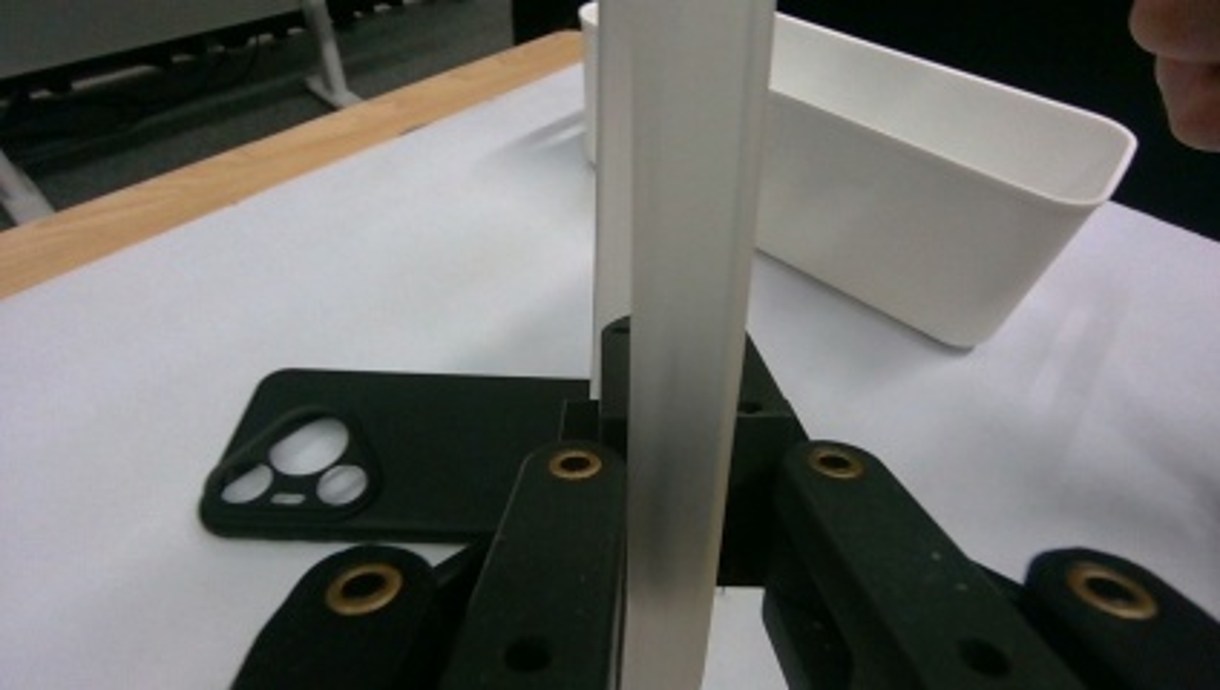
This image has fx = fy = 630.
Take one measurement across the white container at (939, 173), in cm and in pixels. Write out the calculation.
Real size: about 13.8 cm
Edge pixels: (883, 310), (959, 72)
Apparent size = sqrt((959 - 883)^2 + (310 - 72)^2) = 250 px
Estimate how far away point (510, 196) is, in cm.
38.9
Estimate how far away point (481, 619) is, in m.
0.052
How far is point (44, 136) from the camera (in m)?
1.542
